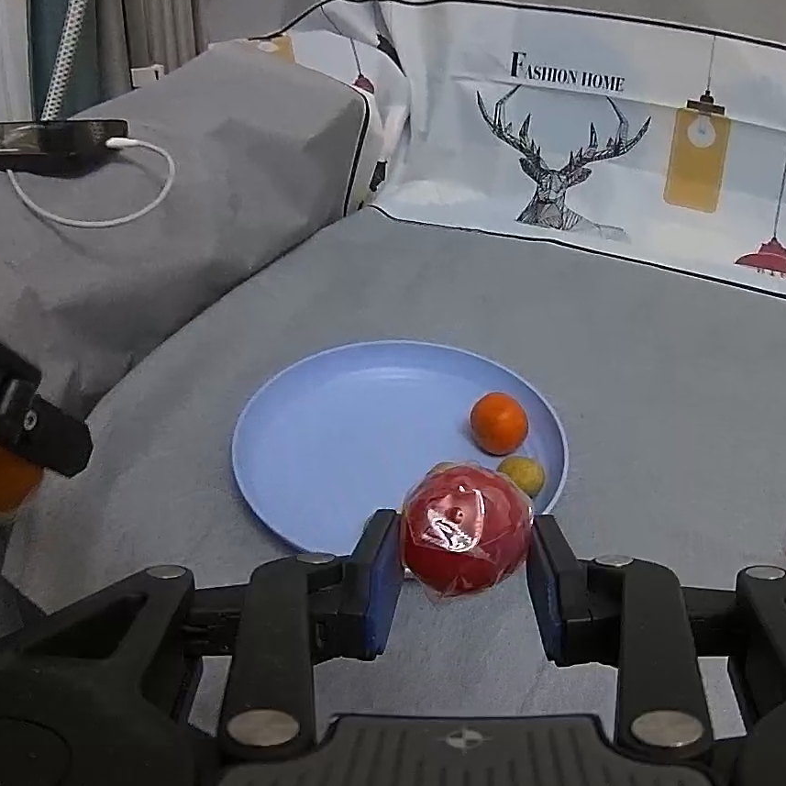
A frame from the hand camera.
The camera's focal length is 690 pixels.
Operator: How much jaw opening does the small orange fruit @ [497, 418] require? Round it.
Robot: 4 centimeters.
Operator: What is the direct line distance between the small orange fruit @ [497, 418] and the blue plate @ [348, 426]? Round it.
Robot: 10 centimeters.
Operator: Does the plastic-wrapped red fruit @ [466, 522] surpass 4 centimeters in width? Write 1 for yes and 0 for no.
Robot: 0
